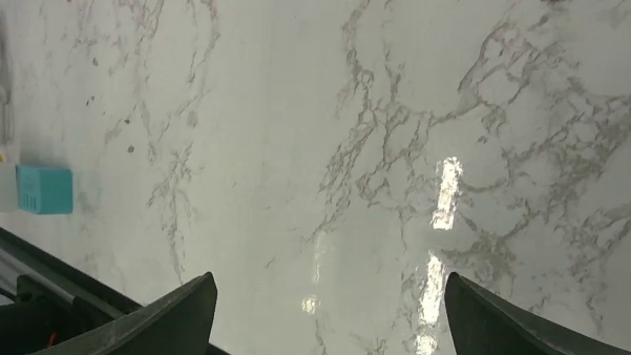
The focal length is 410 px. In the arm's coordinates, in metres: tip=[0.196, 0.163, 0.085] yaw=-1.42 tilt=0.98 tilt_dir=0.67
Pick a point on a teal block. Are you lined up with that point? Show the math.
Teal block: pixel (44, 189)
Going straight down, the gripper lands at: (416, 262)
Error right in the image ~ -0.403 m
Error up in the image ~ 0.047 m
Image right, in the arm's axes = (cos(yaw), sin(yaw)) = (cos(-1.42), sin(-1.42)) = (0.150, -0.989)
Image up, in the arm's axes = (-sin(yaw), cos(yaw)) = (0.989, 0.150)
Move = error right * image right + error up * image up = -0.403 * (0.150, -0.989) + 0.047 * (0.989, 0.150) = (-0.014, 0.406) m
Goal = tip + move = (0.196, 0.163) + (-0.014, 0.406) = (0.182, 0.569) m
Length of the move = sqrt((-0.014)**2 + 0.406**2) = 0.406 m
Lined up (within 0.02 m)? 0.406 >= 0.02, so no
